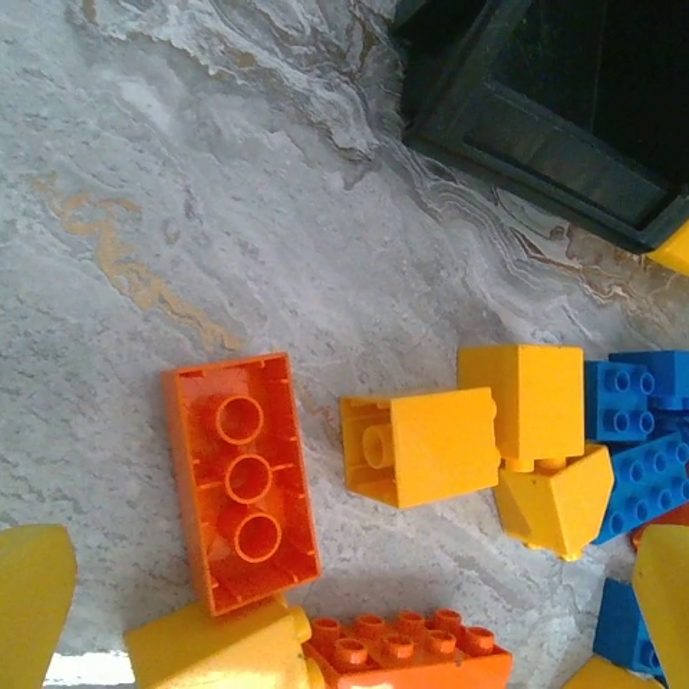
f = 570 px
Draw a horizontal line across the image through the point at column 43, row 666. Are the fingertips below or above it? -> Above
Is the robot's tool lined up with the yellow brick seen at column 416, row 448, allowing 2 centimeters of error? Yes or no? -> No
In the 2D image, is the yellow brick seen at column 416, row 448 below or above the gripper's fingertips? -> Above
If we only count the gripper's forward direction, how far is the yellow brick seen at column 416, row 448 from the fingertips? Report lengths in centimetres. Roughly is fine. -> About 7 centimeters
